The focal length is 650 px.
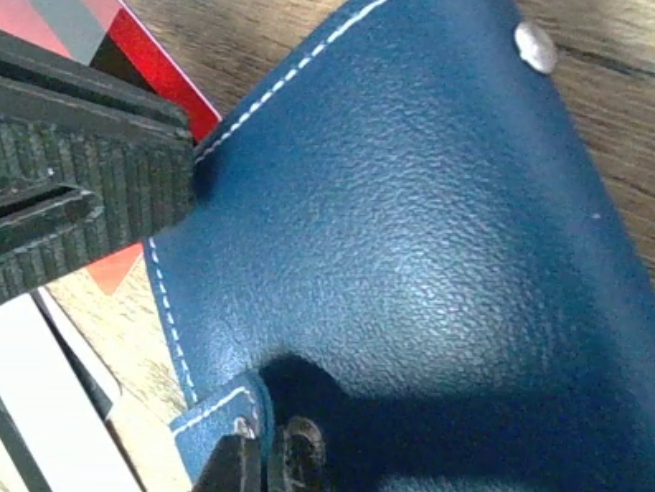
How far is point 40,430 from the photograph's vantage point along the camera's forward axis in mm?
166

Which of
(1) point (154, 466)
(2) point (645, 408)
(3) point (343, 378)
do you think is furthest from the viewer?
(1) point (154, 466)

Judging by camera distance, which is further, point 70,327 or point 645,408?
point 70,327

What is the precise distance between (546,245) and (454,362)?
0.02 meters

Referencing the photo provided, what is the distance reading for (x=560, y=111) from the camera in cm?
7.6

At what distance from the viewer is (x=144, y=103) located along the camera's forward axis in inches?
3.82

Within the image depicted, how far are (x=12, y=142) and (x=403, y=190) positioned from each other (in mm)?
51

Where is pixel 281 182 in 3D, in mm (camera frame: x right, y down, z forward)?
(-7, -9, 93)

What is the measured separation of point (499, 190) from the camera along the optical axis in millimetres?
75

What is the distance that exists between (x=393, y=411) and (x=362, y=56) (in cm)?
4.6

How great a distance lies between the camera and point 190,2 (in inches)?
4.57

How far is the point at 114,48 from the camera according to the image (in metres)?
0.13

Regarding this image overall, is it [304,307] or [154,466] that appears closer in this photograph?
[304,307]

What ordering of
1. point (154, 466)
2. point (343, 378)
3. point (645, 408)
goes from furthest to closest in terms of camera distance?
point (154, 466)
point (343, 378)
point (645, 408)

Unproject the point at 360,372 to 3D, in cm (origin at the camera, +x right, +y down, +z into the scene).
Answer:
(0.4, 1.7, 8.9)

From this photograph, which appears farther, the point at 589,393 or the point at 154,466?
the point at 154,466

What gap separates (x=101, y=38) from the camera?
0.13 metres

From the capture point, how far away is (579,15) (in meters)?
0.09

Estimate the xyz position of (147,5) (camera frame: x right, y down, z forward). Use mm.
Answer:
(-35, -47, 121)

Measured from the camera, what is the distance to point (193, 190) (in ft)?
0.34

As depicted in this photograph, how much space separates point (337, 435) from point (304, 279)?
2.3cm
